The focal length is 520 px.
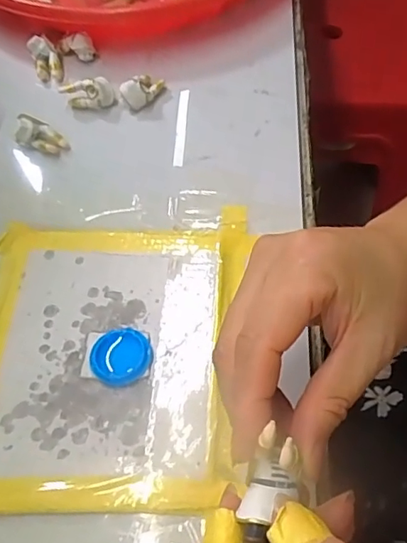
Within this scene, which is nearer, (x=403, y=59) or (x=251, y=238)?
(x=251, y=238)

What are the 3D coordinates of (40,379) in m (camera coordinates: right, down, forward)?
(-0.080, 0.054, 0.274)

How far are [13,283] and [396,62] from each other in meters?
0.66

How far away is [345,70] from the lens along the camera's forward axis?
0.75 meters

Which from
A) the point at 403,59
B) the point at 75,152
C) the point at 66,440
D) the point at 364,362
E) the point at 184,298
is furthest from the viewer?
the point at 403,59

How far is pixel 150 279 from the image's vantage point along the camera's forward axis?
295mm

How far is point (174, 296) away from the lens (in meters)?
0.29

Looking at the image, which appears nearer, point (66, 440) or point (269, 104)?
point (66, 440)

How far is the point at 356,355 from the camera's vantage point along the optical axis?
0.601ft

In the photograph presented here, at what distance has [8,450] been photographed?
257 mm

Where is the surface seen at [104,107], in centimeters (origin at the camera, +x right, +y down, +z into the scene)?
(-6.6, -11.1, 36.7)

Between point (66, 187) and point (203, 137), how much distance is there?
9.2 cm

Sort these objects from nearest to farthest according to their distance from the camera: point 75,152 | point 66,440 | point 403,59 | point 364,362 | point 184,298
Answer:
point 364,362 → point 66,440 → point 184,298 → point 75,152 → point 403,59

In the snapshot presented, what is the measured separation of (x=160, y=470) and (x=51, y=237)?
14.7cm

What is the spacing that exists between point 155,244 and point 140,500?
0.14 metres

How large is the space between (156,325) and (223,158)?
0.397ft

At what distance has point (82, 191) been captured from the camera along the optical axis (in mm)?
335

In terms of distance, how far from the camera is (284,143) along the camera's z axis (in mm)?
341

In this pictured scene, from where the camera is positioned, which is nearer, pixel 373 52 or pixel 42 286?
pixel 42 286

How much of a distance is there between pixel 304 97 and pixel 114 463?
27.1 cm

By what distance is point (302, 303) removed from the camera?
0.568 feet

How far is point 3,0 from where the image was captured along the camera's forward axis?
0.38m

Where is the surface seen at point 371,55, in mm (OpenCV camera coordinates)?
(251, -322, 753)
